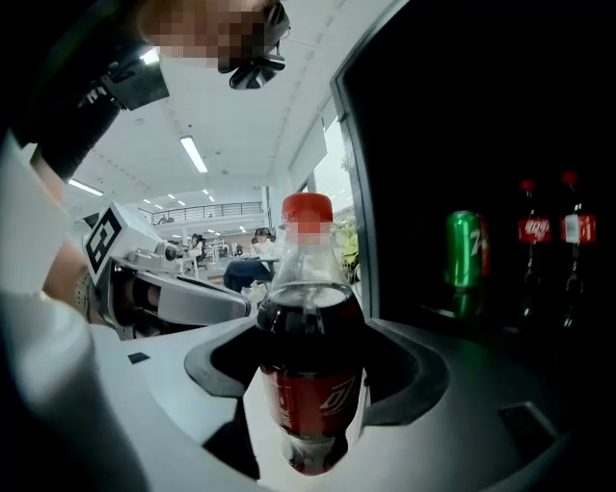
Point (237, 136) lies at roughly 6.9 feet from the camera.
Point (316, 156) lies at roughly 6.0 feet from the camera.
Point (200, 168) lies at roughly 7.5 feet from the camera.
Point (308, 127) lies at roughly 6.1 feet from the camera.
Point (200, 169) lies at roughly 7.6 feet from the camera.
